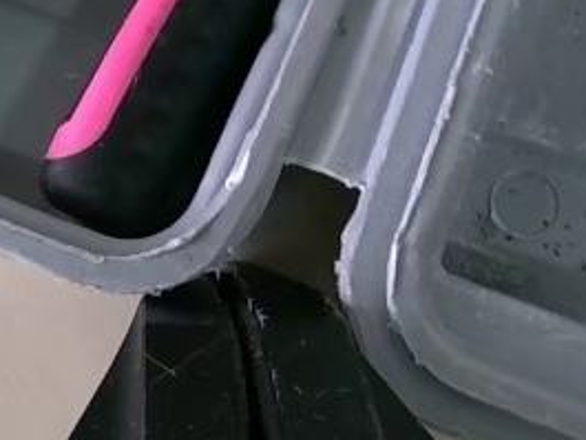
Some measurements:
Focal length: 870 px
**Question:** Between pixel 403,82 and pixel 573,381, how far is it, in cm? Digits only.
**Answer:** 3.2

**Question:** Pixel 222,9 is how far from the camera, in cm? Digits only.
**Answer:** 8.7

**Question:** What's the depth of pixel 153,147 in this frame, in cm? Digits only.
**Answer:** 8.3

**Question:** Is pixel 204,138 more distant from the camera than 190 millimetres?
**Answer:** No

